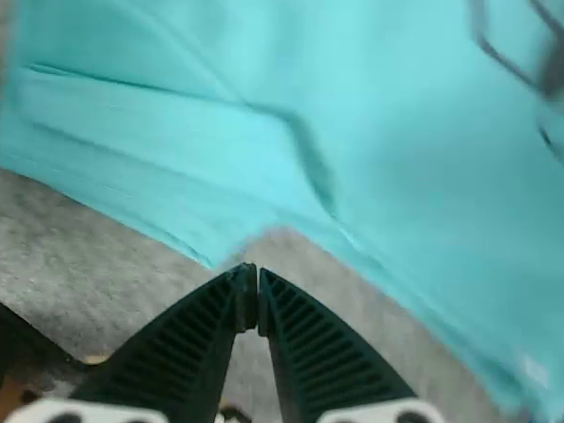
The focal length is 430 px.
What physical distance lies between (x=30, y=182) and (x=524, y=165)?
0.231 meters

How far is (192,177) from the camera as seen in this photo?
20.2 centimetres

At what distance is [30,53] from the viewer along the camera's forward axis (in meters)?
0.179

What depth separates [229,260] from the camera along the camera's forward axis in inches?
8.78

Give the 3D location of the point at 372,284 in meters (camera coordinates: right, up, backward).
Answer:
(0.048, -0.039, -0.227)

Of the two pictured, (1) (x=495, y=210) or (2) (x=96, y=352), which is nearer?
(1) (x=495, y=210)

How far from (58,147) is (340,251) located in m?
0.143

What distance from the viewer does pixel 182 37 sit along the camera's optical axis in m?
0.175

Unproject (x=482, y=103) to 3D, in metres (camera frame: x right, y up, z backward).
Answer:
(0.086, 0.046, -0.183)

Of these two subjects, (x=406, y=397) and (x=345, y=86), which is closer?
(x=406, y=397)

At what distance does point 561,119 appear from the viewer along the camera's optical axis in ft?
0.607

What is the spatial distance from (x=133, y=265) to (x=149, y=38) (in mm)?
114

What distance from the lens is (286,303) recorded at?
0.377 ft

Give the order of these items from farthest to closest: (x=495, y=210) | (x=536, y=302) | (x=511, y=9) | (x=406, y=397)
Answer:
(x=536, y=302) → (x=495, y=210) → (x=511, y=9) → (x=406, y=397)

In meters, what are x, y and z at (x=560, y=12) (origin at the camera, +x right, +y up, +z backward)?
(0.109, 0.078, -0.166)

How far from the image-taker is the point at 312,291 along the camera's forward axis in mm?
230

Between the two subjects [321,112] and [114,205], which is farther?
[114,205]

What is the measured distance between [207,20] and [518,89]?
0.132 meters

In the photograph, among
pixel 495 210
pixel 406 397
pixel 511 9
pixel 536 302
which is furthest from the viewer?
pixel 536 302

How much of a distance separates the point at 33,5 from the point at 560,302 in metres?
0.286

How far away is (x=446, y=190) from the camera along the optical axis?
202mm

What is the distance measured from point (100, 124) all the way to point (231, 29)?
0.238ft

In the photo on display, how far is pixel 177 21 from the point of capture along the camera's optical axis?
17.2 cm
